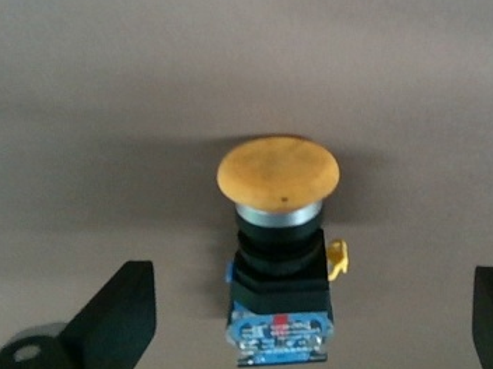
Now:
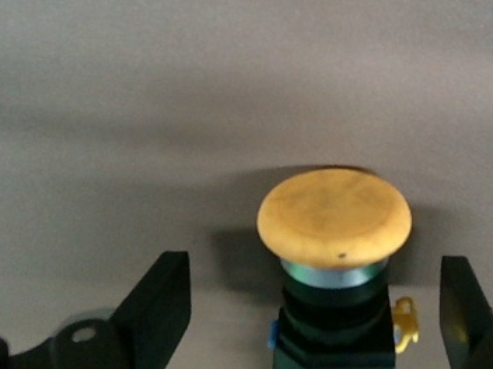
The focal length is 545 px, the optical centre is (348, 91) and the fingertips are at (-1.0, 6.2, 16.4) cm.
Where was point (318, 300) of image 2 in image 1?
[266, 238]
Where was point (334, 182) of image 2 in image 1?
[278, 147]
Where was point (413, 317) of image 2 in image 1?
[343, 254]
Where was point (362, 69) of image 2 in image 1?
[300, 57]
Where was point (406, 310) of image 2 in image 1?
[337, 249]
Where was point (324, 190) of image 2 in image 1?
[270, 153]
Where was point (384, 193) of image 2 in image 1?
[318, 154]
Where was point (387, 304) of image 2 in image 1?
[322, 241]
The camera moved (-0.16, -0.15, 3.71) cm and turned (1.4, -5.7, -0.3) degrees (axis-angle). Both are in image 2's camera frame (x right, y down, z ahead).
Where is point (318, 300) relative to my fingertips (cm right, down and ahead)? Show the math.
Match in image 1: (266, 238)
Lens distortion: small
Corrected for the turn = (266, 238) rotated by (-1.4, 5.7, 0.3) degrees = (320, 251)
Shift in y = 251 - 300 = -49 px
Pixels from centre = 251 - 91 = 160 px
Depth = (focal length · move down - pixels from centre · move ahead) / shift = (545 · (-0.15) - 160 · 3.71) / (-49) = (-81.75 - 593.6) / (-49) = -675.35 / (-49) = 13.8 cm
Right of the camera = (x - centre x) · depth / focal length = (318 - 348) · 13.8 / 545 = -0.8 cm
Down from the camera = (y - centre y) · depth / focal length = (300 - 91) · 13.8 / 545 = 5.3 cm
Offset = (right, down, depth) - fingertips = (-0.8, 5.3, 13.8) - (-1.0, 6.2, 16.4) = (0.2, -0.9, -2.6) cm
Between the fingers? maybe
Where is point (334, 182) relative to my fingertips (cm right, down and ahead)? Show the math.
Match in image 1: (278, 147)
Lens distortion: small
Corrected for the turn = (278, 147) rotated by (-1.4, 5.7, 0.3) degrees = (332, 160)
Shift in y = 160 - 182 = -22 px
Pixels from centre = 160 - 91 = 69 px
Depth = (focal length · move down - pixels from centre · move ahead) / shift = (545 · (-0.15) - 69 · 3.71) / (-22) = (-81.75 - 255.99) / (-22) = -337.74 / (-22) = 15.4 cm
Right of the camera = (x - centre x) · depth / focal length = (334 - 348) · 15.4 / 545 = -0.4 cm
Down from the camera = (y - centre y) · depth / focal length = (182 - 91) · 15.4 / 545 = 2.6 cm
Offset = (right, down, depth) - fingertips = (-0.4, 2.6, 15.4) - (-1.0, 6.2, 16.4) = (0.6, -3.6, -1.0) cm
Between the fingers? no
